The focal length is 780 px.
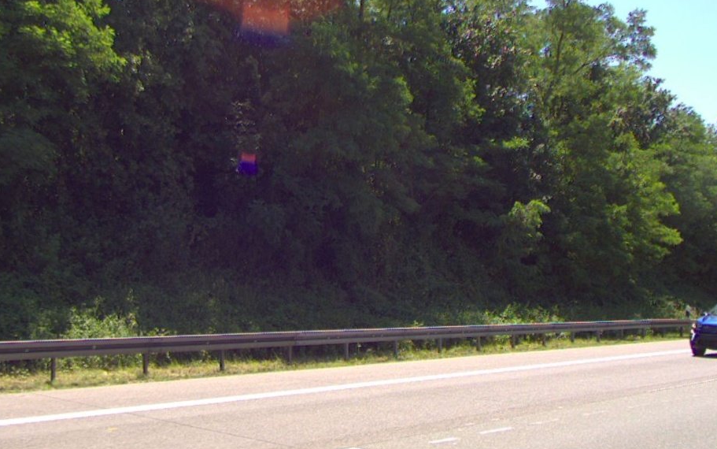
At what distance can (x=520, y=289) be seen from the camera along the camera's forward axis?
1359 inches

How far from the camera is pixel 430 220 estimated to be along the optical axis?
33.8 meters

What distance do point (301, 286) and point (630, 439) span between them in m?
16.1

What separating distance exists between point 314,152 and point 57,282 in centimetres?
1141

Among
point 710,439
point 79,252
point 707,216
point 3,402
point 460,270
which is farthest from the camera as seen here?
point 707,216

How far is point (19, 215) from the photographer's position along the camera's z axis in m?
18.3

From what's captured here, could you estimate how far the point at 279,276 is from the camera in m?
24.1

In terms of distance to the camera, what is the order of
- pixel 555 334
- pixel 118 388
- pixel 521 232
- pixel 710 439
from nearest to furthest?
pixel 710 439 → pixel 118 388 → pixel 555 334 → pixel 521 232

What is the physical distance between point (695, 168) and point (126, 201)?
1442 inches

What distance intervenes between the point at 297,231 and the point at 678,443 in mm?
16878

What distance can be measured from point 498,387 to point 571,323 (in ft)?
47.3

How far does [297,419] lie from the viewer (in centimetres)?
950

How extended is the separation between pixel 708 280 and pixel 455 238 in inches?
987

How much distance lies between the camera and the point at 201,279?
20851 mm

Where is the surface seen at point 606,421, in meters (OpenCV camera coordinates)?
(2.93, 2.29, 9.83)

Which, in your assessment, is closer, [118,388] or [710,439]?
[710,439]

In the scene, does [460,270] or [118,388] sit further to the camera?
[460,270]

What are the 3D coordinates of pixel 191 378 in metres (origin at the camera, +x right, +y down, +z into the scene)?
(-3.08, 2.73, 14.03)

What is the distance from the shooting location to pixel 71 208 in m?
20.9

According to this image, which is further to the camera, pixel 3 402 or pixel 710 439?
pixel 3 402

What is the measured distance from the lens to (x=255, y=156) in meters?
22.9

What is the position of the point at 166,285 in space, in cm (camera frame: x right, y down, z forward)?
(-513, 155, 2035)

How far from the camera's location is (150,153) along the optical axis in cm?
2203
